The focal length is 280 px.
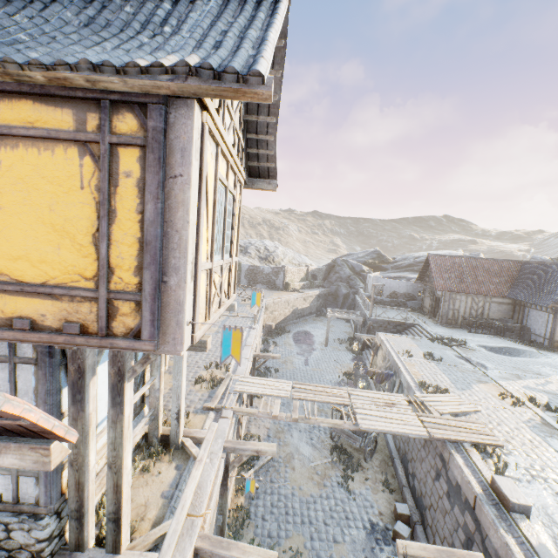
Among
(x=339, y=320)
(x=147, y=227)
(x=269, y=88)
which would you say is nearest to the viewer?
(x=269, y=88)

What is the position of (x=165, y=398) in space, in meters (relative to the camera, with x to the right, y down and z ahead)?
(-3.87, 4.08, 9.50)

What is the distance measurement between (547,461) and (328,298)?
31.4 m

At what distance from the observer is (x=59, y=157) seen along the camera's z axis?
3.23 m

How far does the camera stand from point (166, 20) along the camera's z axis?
12.8 feet

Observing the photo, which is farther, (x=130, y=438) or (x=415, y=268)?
(x=415, y=268)

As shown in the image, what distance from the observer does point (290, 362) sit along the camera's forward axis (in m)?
21.6

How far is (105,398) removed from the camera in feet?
18.2

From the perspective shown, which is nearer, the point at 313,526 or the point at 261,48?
the point at 261,48

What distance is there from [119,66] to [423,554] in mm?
8681

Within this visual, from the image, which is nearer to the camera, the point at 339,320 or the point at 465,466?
the point at 465,466

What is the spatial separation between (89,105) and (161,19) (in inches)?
73.8

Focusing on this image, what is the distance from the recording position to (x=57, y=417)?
4289 millimetres

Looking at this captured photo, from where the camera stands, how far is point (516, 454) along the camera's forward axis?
811 centimetres

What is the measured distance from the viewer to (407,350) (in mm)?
15938

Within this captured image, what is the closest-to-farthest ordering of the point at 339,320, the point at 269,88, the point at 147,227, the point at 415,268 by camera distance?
1. the point at 269,88
2. the point at 147,227
3. the point at 339,320
4. the point at 415,268

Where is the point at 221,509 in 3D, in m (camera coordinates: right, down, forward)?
(-1.54, 6.23, 7.53)

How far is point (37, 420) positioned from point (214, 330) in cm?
1542

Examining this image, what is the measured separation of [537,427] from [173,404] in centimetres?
1199

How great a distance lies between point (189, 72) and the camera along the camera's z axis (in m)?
2.77

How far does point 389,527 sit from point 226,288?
9629 mm

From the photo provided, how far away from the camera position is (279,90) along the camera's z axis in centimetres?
596

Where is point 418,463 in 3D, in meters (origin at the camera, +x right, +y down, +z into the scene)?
(5.01, 6.60, 9.99)
